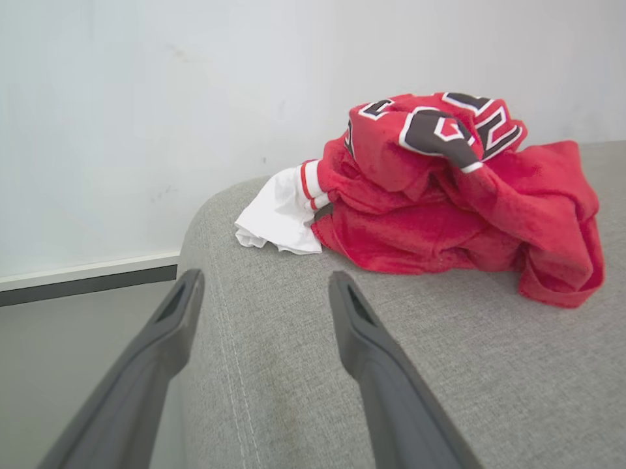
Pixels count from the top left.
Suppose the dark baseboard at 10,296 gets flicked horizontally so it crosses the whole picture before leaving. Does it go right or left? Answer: right
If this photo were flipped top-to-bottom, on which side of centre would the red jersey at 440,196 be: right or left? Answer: right
